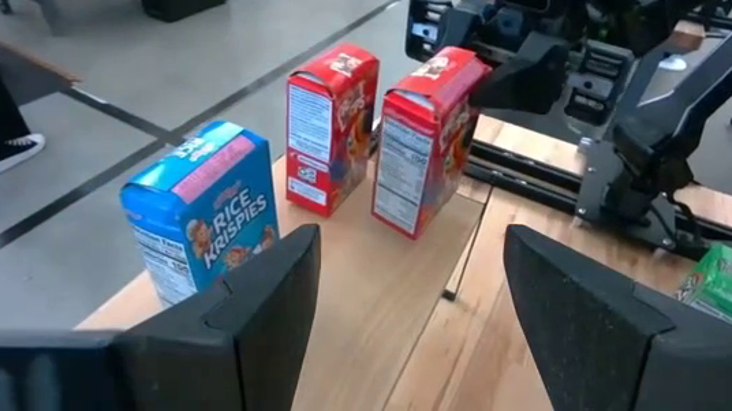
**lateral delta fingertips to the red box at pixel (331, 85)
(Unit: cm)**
4.4 centimeters to the left

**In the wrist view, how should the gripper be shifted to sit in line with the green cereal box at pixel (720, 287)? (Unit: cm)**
29.3 centimeters to the right, 17.6 centimeters down

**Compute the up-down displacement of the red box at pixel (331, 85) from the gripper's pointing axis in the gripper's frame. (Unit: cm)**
0.5 centimeters up

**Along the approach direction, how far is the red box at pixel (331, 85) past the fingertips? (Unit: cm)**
21.0 centimeters

